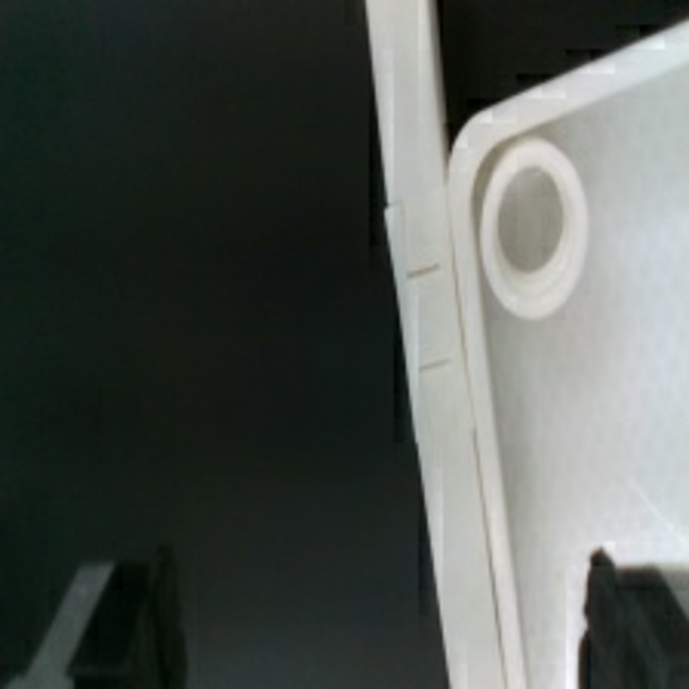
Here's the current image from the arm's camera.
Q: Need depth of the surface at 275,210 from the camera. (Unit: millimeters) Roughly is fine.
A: 218 mm
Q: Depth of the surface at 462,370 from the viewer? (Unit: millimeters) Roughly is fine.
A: 176 mm
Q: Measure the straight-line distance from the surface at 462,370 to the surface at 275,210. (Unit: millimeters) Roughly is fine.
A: 94 mm
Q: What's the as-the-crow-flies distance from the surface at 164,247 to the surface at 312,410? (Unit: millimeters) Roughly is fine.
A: 85 mm
